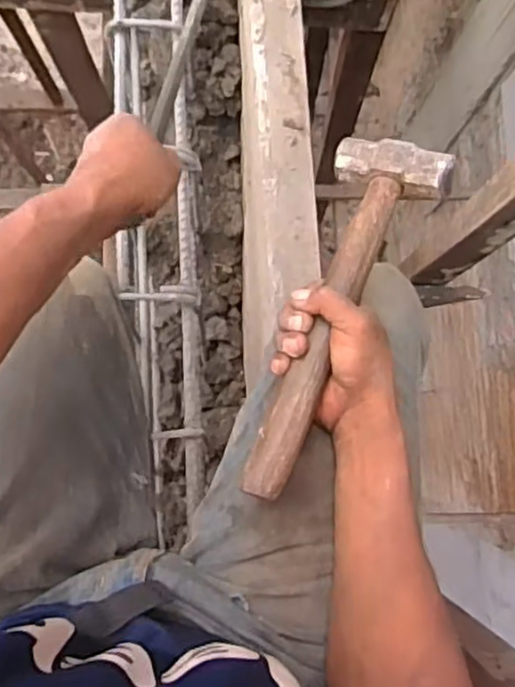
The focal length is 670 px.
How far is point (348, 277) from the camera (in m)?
0.49
